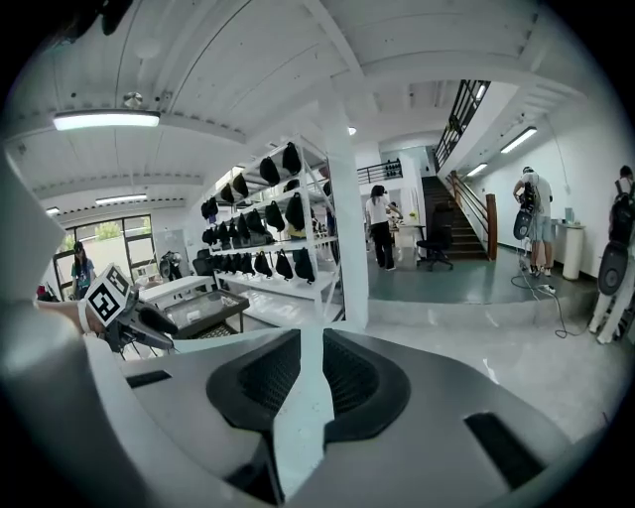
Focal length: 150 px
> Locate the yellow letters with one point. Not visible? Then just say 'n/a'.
n/a
> Where in the image do you see the stairs, and how far from the camera (in meters)? Not visible? Then just say 'n/a'.
(451, 213), 2.01 metres
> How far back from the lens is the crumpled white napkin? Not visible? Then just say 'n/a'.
n/a
